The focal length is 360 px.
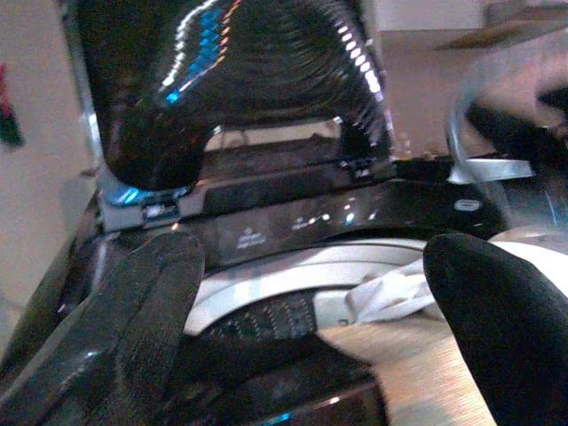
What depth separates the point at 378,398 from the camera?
15.5 centimetres

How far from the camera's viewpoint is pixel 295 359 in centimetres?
17.9

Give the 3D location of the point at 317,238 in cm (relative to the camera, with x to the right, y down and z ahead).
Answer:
(5.0, 4.0, 59.3)

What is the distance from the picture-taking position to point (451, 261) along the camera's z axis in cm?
9.0

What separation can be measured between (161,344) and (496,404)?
71mm

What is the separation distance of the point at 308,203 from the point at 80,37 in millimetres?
380

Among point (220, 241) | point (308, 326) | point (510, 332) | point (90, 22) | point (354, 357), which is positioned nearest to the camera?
point (510, 332)

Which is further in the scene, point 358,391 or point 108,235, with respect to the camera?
point 108,235

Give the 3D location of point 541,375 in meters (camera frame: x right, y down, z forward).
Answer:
(0.045, 0.028, 0.062)

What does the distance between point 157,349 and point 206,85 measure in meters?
0.43

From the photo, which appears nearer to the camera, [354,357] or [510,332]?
[510,332]

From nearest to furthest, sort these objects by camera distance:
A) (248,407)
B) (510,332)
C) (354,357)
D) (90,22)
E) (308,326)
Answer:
(510,332), (248,407), (354,357), (90,22), (308,326)

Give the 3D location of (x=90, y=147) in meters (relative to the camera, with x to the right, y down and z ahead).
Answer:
(-0.236, -0.080, 0.425)

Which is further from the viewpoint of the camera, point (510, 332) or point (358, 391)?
point (358, 391)

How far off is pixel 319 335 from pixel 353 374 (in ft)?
0.17

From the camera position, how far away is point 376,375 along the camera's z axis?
158 mm

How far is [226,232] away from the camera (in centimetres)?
53.4

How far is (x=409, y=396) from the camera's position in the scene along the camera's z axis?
15.9cm

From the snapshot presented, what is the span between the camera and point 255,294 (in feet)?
2.07

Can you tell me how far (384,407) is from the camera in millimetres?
155

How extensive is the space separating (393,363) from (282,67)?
0.43 meters

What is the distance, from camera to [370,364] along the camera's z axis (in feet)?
0.55

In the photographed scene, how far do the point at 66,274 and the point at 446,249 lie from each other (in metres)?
0.27
